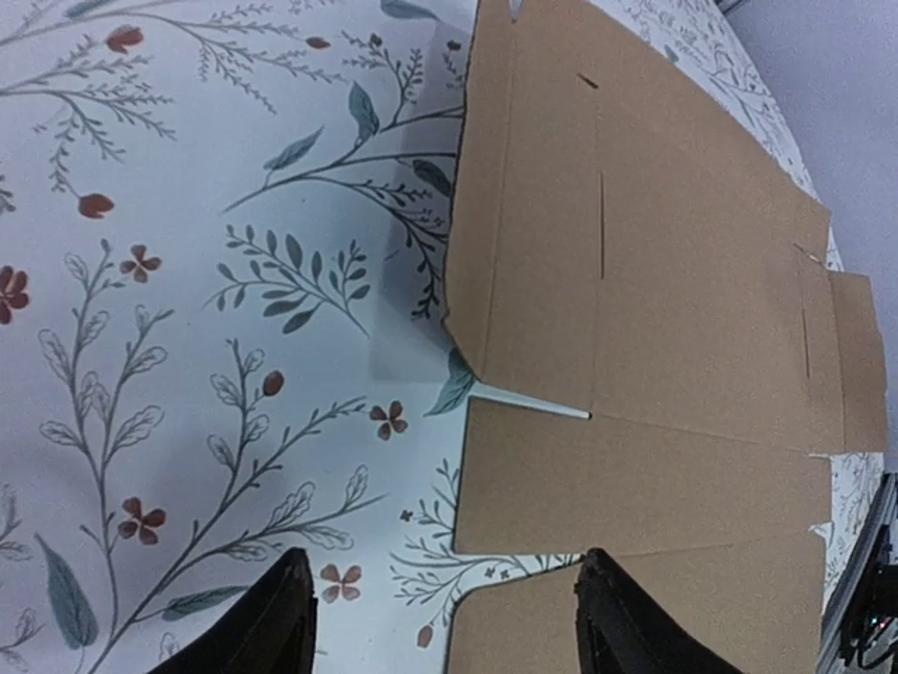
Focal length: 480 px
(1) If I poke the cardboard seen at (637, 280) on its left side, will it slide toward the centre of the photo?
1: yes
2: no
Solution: 2: no
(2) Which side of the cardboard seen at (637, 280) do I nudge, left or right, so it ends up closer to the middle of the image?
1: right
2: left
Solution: 1: right
